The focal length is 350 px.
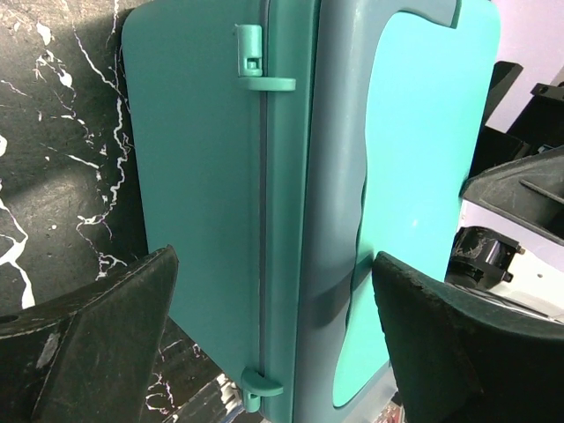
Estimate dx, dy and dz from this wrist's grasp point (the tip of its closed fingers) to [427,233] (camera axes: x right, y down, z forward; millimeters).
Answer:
(83, -8, 35)

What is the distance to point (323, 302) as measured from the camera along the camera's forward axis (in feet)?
0.419

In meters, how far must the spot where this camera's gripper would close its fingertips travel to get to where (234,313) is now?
0.031

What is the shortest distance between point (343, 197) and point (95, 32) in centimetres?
16.6

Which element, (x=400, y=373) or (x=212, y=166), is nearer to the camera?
(x=400, y=373)

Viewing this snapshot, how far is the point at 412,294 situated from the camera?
0.336ft

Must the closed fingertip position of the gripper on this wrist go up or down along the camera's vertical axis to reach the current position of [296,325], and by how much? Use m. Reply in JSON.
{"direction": "down", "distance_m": 0.024}

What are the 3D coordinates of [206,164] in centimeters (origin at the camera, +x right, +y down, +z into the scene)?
(-2.9, -2.1, 14.4)

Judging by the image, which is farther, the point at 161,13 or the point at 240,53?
the point at 161,13

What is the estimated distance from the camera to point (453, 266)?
0.502 m

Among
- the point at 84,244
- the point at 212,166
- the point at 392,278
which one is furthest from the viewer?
the point at 84,244

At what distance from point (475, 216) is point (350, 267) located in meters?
0.746

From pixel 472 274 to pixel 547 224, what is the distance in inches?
11.74

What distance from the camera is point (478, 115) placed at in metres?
0.191

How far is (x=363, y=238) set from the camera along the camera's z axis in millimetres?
133

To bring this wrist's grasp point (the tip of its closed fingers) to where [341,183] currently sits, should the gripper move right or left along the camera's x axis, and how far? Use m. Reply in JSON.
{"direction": "right", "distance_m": 0.023}

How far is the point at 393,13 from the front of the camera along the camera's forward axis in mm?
106

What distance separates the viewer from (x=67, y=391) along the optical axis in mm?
73

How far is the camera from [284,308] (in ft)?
0.429

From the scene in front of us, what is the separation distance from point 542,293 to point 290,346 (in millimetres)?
468

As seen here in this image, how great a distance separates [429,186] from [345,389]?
0.348ft

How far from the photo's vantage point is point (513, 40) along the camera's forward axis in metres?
0.595

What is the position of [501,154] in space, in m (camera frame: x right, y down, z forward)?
(0.183, -0.048, 0.276)

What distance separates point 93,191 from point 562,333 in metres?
0.219

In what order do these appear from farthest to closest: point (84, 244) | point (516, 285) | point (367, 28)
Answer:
point (516, 285) → point (84, 244) → point (367, 28)

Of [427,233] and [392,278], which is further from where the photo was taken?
[427,233]

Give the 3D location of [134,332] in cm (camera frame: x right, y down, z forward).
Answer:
(-4.4, 3.7, 10.7)
